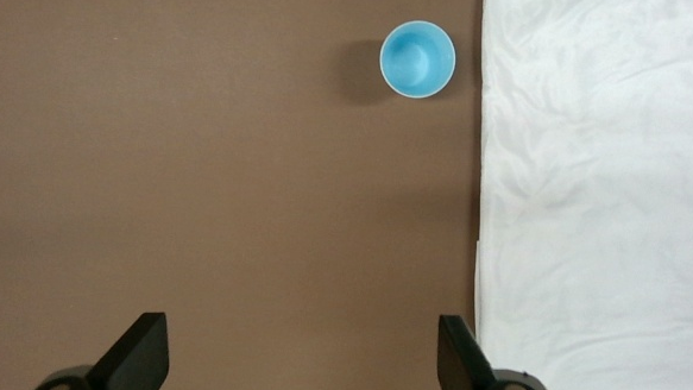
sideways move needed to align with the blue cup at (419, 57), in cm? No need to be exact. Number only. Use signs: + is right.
+11
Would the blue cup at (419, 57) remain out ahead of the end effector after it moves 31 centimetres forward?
yes
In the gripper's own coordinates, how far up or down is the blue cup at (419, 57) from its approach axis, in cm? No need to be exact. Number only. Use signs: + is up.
+16
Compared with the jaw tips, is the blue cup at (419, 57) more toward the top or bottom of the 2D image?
top
